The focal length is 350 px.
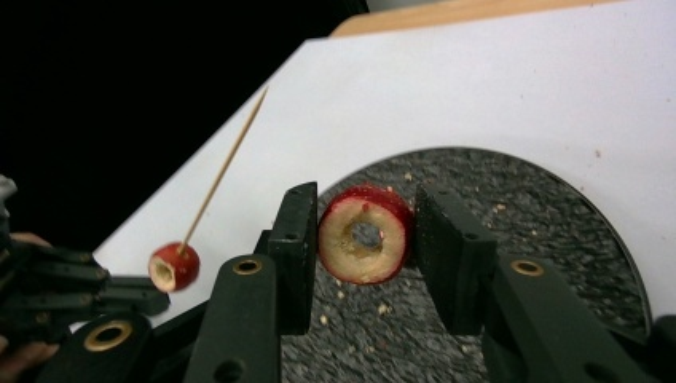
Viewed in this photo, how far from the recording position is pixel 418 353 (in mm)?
174

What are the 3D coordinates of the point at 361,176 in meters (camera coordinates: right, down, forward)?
(0.018, -0.011, 0.264)

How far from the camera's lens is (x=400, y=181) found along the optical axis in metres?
0.246

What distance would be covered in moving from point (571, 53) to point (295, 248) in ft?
0.972

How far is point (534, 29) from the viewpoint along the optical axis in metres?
0.310

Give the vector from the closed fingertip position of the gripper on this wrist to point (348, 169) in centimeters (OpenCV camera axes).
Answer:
(0.1, -2.6, 20.0)

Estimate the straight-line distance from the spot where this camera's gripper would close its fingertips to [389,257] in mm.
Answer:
24

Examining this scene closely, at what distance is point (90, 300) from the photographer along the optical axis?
22.9 centimetres

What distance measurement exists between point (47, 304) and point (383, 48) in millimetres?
414

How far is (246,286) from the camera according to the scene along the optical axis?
65 millimetres

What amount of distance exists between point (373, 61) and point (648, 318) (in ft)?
1.220

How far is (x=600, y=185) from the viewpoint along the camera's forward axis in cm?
19.2

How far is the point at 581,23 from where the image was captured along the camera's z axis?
0.934 ft

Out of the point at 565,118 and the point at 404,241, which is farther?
the point at 565,118

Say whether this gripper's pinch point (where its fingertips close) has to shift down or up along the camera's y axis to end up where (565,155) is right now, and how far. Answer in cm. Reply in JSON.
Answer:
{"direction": "up", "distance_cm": 2.9}

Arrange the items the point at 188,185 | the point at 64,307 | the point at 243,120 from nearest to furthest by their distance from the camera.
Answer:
the point at 64,307, the point at 188,185, the point at 243,120

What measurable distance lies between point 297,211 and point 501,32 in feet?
1.101

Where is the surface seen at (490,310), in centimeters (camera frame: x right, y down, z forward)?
(3.1, 2.4, 6.9)

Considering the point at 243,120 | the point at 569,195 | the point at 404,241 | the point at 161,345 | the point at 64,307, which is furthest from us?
the point at 243,120

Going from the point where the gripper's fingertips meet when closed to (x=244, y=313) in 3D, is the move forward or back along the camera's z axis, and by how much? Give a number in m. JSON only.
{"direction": "back", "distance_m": 0.055}

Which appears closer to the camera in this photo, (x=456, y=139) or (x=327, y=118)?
(x=456, y=139)

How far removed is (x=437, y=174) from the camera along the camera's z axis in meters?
0.233

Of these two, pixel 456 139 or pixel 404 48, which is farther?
pixel 404 48

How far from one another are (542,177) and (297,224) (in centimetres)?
16.2

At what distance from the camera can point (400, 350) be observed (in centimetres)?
18.0

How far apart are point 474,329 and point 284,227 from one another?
4.8 centimetres

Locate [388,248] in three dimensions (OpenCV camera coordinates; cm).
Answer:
(1.3, 1.5, 9.1)
